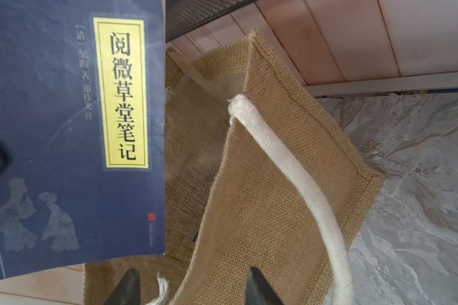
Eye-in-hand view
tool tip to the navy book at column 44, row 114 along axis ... 0.07 m
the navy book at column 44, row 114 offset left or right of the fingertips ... 0.09 m left
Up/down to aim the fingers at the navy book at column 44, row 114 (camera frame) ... Up
